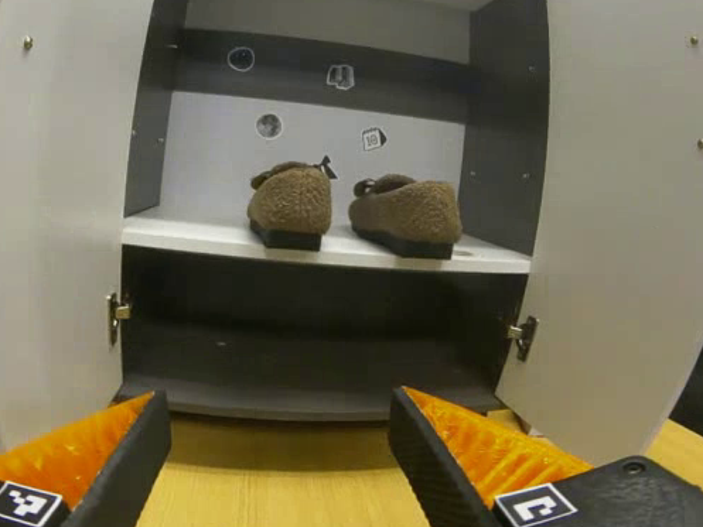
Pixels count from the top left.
<question>Depth estimate for the spot at [419, 409], please. Answer in meters. No need to be exact. Answer in JSON.</question>
<answer>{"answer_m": 0.15}</answer>
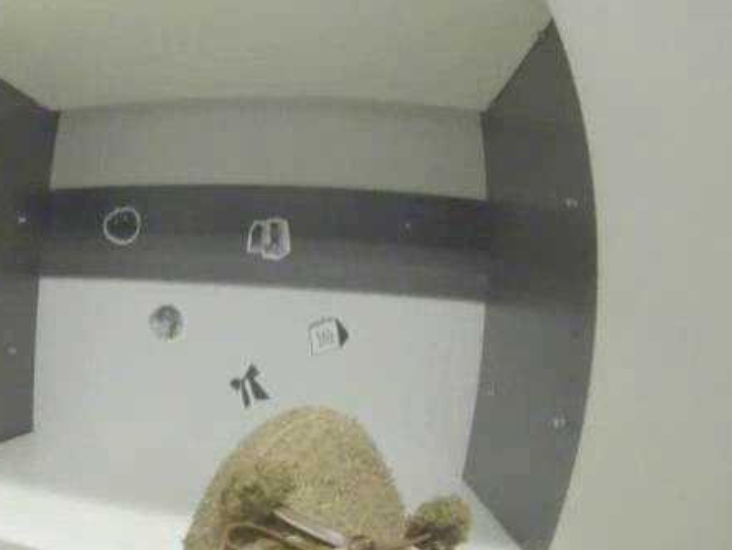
<question>Depth estimate for the spot at [556, 129], please. Answer in meters. No need to be exact. Answer in JSON.</question>
<answer>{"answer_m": 0.35}</answer>
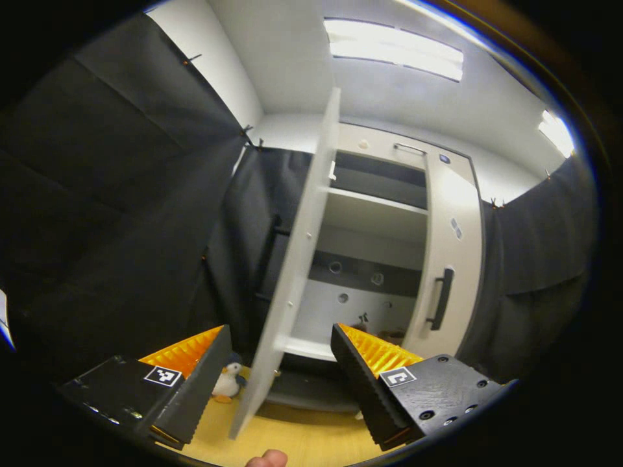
<question>Depth estimate for the spot at [241, 192], please. Answer in meters. No need to be exact. Answer in JSON.</question>
<answer>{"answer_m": 1.03}</answer>
